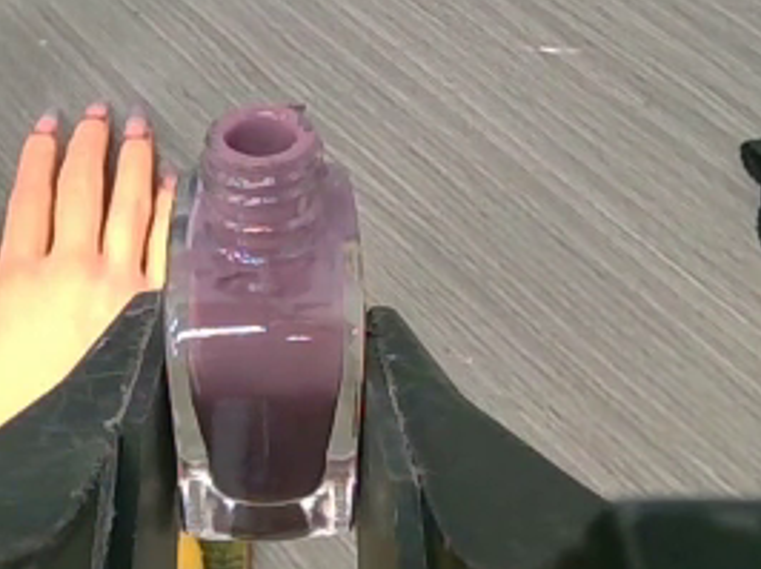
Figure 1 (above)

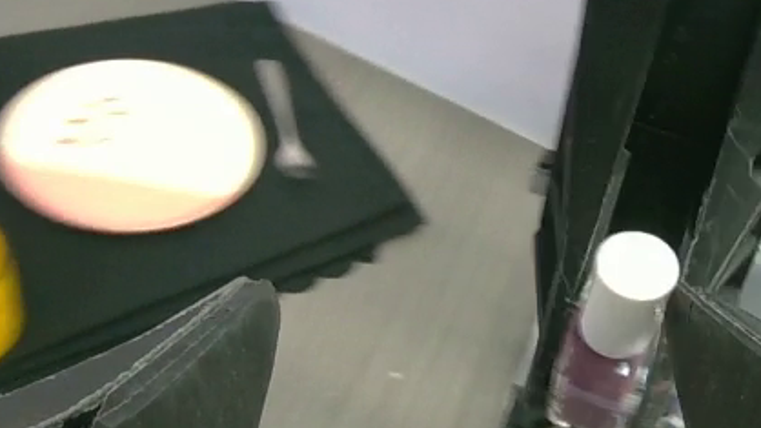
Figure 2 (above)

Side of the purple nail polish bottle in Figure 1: left.
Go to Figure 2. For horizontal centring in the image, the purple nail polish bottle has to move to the left.
